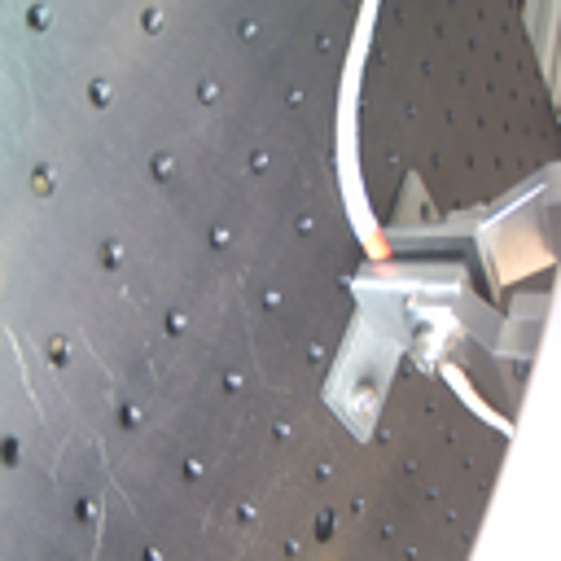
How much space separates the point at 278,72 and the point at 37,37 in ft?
0.267

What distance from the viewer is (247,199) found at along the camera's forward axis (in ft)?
0.495

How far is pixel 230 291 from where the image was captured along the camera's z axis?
14.7cm

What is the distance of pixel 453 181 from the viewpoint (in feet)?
0.730

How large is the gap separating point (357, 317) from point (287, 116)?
63 millimetres

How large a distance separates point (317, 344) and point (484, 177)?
0.457ft

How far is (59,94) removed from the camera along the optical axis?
0.114 meters

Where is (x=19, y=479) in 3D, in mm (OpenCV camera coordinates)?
(-69, 39, 108)

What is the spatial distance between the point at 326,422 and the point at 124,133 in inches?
4.13

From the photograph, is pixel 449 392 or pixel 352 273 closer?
pixel 352 273

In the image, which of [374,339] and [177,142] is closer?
[177,142]

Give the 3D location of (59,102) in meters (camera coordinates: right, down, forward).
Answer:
(-0.059, -0.037, 0.114)

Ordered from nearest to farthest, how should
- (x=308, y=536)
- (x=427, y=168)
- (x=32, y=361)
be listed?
(x=32, y=361), (x=308, y=536), (x=427, y=168)

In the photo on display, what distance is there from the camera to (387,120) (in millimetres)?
193

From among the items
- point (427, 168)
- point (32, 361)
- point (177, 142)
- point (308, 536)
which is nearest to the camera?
point (32, 361)

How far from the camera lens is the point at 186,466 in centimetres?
13.9

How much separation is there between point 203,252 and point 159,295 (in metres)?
0.018

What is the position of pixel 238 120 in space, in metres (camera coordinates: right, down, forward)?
(-0.013, -0.040, 0.148)

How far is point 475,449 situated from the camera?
0.240m

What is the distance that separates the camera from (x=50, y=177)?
0.116 meters

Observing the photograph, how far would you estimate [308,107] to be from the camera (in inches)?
6.54

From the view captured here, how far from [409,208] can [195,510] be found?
12.8cm

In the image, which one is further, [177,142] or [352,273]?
[352,273]
